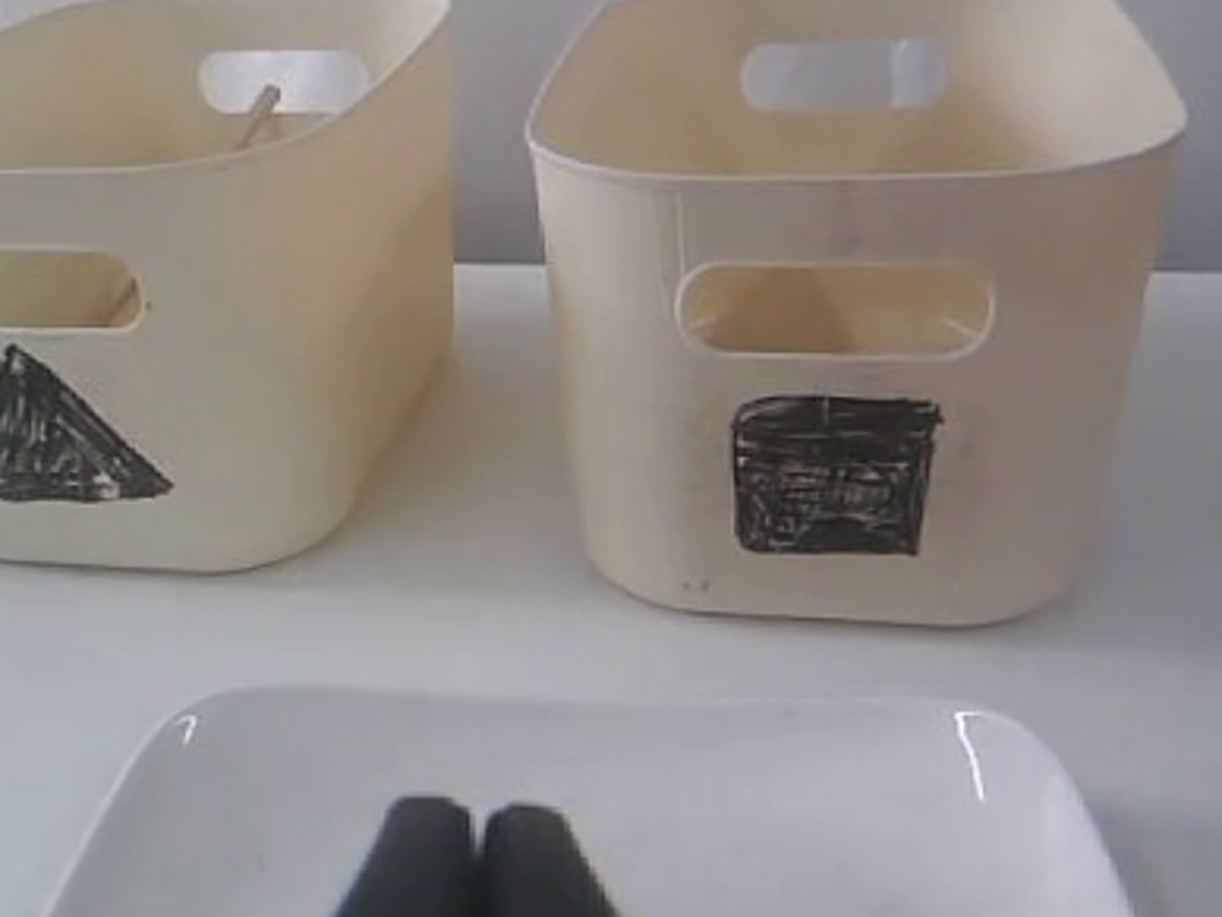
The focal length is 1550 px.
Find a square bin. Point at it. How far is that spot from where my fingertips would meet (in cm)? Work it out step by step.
Where the fingertips would meet: at (469, 908), depth ≈ 12.0 cm
Square bin: at (845, 326), depth ≈ 45.6 cm
Forward = object depth − fingertip depth = 45.6 − 12.0 = 33.6 cm
Right of the fingertips ≈ 10.9 cm
Down from the fingertips ≈ -8.2 cm
Straight-line distance = √(forward² + right² + down²) = √(33.6² + 10.9² + (-8.2)²) = 36.3 cm
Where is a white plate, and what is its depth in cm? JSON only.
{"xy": [873, 887], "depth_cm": 36.1}
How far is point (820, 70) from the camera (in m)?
0.635
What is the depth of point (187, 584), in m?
0.514
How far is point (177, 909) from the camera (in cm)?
37.1
